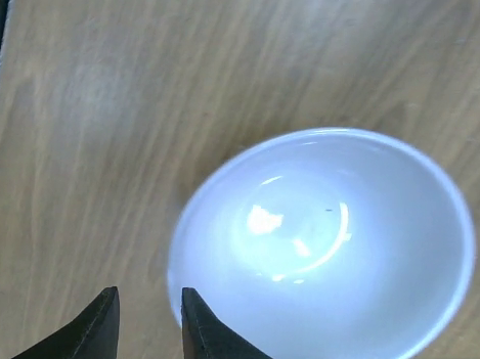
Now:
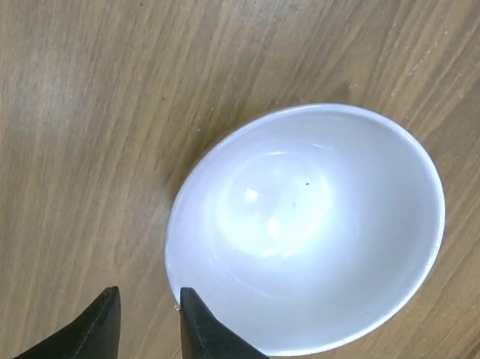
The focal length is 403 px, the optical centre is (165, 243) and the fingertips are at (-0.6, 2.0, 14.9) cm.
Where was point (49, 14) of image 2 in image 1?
[96, 29]
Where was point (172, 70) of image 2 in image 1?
[216, 85]
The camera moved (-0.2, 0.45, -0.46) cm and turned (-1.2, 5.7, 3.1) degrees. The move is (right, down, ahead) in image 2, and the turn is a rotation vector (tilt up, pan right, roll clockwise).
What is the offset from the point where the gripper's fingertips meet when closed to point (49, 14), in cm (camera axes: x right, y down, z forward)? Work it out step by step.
Match in image 1: (96, 29)
Lens distortion: small
Without the rotation = (96, 29) rotated by (1.2, -5.7, -3.1) degrees = (41, 18)
Shift in x = 41 - 49 = -8 px, too small to triangulate
Depth by eye: about 18.4 cm
Right of the camera: about -5.4 cm
Down from the camera: about -10.6 cm
Offset = (right, down, depth) - fingertips = (-5.4, -10.6, 18.4) - (-0.6, 2.0, 14.9) = (-4.8, -12.6, 3.5) cm
Is that point where the fingertips would close? no
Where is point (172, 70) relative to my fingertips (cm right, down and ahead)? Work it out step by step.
Match in image 1: (216, 85)
Lens distortion: small
Without the rotation = (216, 85) rotated by (1.2, -5.7, -3.1) degrees = (167, 75)
Shift in x = 167 - 172 = -5 px, too small to triangulate
Depth by eye: about 19.4 cm
Right of the camera = (x - centre x) * depth / focal length = (172 - 165) * 19.4 / 403 = 0.3 cm
Down from the camera = (y - centre y) * depth / focal length = (70 - 243) * 19.4 / 403 = -8.3 cm
Offset = (right, down, depth) - fingertips = (0.3, -8.3, 19.4) - (-0.6, 2.0, 14.9) = (0.9, -10.3, 4.5) cm
Is that point where the fingertips would close? no
